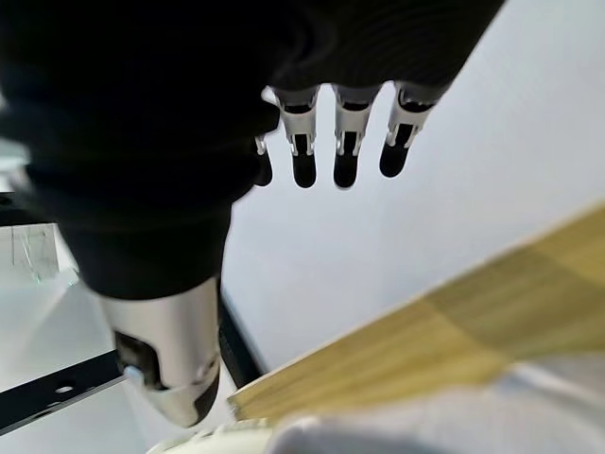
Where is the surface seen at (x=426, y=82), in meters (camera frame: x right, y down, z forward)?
(0.036, -0.041, 0.077)

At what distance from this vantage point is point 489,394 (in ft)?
0.463

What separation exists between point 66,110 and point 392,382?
0.200 meters

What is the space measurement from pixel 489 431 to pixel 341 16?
6.11 inches

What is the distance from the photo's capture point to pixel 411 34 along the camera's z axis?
0.198ft

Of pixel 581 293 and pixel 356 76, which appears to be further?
pixel 581 293

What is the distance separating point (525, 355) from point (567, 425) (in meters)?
0.030

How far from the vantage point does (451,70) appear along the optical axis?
2.89 inches

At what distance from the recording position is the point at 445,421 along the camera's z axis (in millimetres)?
125

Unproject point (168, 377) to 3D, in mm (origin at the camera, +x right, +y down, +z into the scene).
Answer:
(-29, 33, 71)

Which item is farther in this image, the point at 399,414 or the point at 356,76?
the point at 399,414

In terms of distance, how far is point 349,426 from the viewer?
120 mm

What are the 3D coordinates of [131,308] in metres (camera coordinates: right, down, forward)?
(-0.031, 0.013, 0.058)

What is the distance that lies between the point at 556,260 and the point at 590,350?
40 mm

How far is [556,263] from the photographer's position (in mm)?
129

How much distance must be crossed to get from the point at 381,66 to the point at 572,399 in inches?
5.90

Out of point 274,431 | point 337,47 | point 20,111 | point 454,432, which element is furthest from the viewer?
point 274,431

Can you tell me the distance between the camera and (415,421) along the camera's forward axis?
124mm

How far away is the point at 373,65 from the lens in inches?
2.68

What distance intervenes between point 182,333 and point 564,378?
15.6 cm

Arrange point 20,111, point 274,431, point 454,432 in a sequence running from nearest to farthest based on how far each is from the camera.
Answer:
point 20,111
point 454,432
point 274,431

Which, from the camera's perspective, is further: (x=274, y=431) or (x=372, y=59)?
(x=274, y=431)

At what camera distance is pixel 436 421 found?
0.125m
